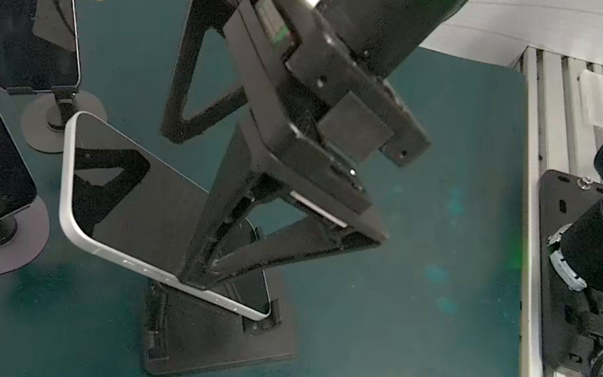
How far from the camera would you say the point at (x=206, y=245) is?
around 16.2cm
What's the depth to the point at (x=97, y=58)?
around 49.6cm
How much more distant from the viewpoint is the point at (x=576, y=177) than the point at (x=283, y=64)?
around 34.4cm
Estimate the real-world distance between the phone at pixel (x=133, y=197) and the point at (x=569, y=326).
around 34.7cm
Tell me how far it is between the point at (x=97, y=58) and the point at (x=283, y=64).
around 44.2cm
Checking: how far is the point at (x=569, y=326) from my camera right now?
around 37.3cm
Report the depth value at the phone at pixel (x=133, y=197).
around 21.1cm
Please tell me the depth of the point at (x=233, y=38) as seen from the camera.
around 15.8cm
